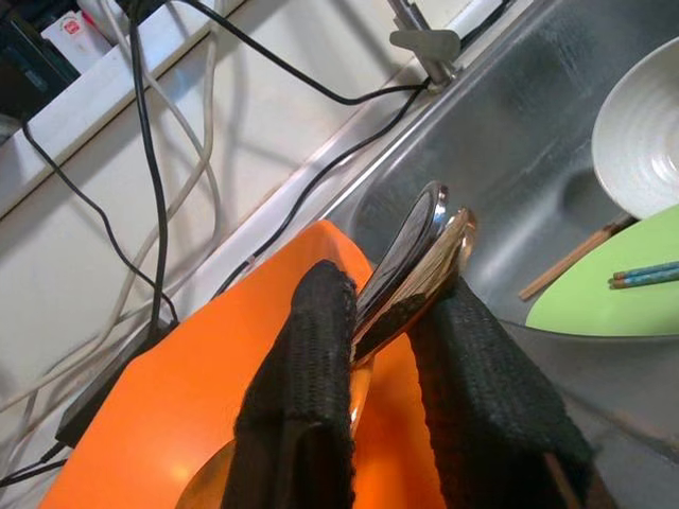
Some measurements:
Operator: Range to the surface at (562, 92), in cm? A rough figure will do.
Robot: ~45 cm
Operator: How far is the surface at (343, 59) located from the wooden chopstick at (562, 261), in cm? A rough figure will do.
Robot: ~32 cm
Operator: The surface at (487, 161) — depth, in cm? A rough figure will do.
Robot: ~44 cm
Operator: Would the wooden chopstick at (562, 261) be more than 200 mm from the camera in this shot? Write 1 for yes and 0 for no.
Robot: 1
